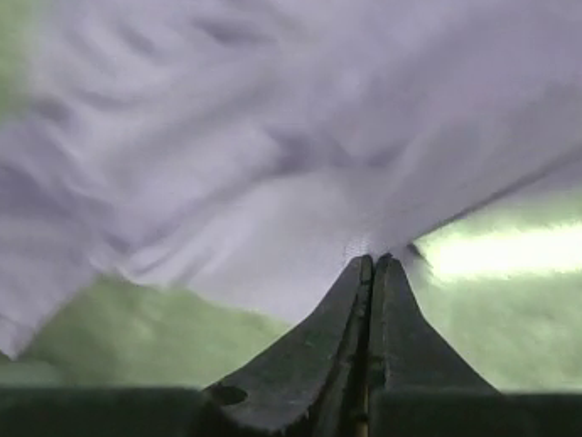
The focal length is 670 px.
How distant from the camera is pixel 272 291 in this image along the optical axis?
472mm

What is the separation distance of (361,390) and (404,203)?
0.314m

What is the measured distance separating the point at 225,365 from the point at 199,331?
33 mm

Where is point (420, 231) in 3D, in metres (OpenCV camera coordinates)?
(0.077, 0.008, 0.390)

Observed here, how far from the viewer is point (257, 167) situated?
0.442m

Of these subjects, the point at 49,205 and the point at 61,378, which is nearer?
the point at 49,205

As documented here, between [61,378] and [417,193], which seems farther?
[61,378]

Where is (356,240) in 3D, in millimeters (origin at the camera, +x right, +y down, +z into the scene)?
(42, 14, 416)

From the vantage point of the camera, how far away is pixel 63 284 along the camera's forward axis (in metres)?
0.559

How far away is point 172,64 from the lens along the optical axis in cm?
46.1

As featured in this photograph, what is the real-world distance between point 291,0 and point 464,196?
0.155m

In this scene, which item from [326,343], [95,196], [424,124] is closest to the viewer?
[326,343]

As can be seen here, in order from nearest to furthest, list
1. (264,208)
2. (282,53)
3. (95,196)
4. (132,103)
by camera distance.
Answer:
(282,53)
(264,208)
(132,103)
(95,196)

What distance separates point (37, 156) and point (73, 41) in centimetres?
9.5

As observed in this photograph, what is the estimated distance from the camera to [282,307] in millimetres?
472

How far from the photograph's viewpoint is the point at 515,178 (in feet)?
1.127

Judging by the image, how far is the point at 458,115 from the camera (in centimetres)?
35.0

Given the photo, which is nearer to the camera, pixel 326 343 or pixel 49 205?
pixel 326 343

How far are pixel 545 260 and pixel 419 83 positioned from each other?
0.120 m

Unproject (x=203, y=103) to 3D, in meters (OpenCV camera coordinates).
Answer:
(-0.057, -0.077, 0.453)

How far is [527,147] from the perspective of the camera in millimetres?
332

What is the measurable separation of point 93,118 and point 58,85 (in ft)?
0.167

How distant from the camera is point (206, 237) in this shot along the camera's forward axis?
1.586ft
